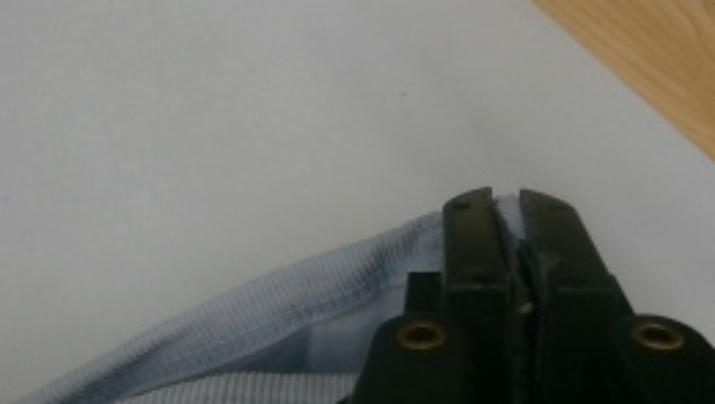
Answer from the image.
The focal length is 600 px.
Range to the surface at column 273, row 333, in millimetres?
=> Roughly 180 mm.
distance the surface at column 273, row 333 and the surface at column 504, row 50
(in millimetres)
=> roughly 157 mm
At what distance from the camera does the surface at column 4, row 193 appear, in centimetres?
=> 24.2 cm or so.
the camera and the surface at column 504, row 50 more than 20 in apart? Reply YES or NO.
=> NO
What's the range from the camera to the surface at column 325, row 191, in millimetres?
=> Around 233 mm.
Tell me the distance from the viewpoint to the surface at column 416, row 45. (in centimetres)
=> 26.2 cm, roughly.
